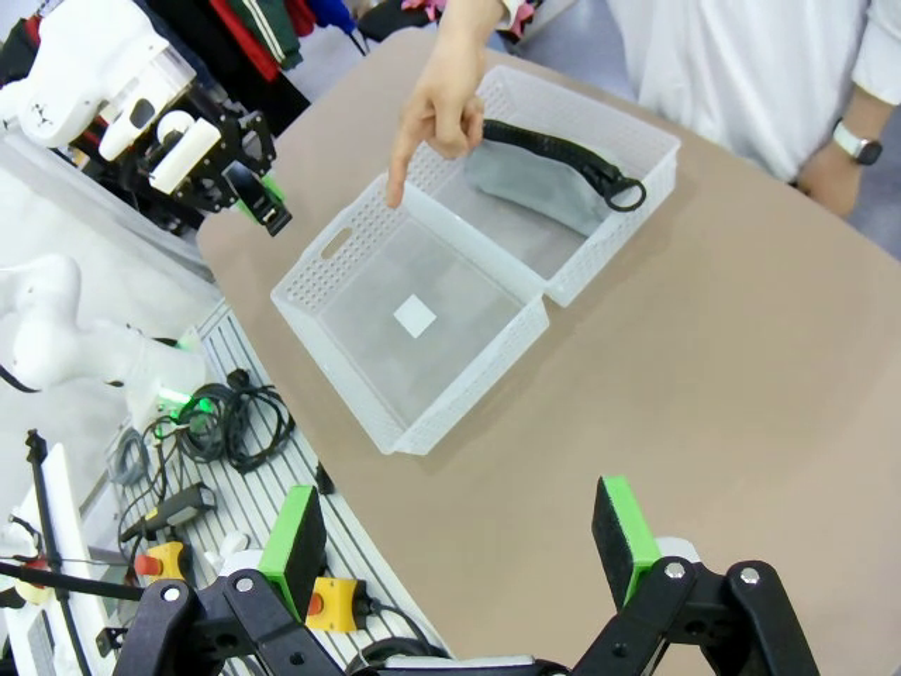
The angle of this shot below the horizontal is 56°.
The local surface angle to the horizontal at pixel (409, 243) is 2°.
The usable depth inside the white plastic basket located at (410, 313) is 2.8 in.
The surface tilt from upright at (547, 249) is 89°.
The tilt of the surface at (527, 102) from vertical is 12°.
